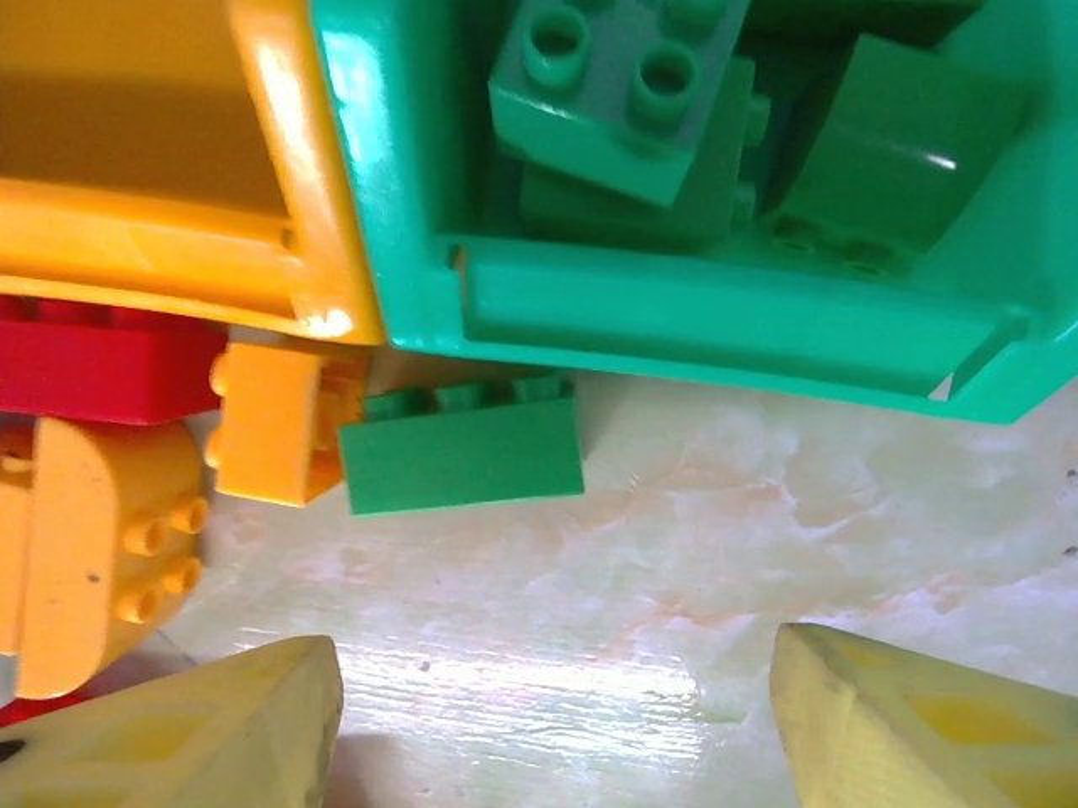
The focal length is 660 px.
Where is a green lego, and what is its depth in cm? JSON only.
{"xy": [480, 441], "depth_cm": 13.0}
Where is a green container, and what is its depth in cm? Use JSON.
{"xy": [967, 335], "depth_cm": 11.0}
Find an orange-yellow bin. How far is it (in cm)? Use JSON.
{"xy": [152, 219], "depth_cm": 11.5}
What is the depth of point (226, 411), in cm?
13.3
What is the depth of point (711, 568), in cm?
16.1
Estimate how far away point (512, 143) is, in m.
0.107
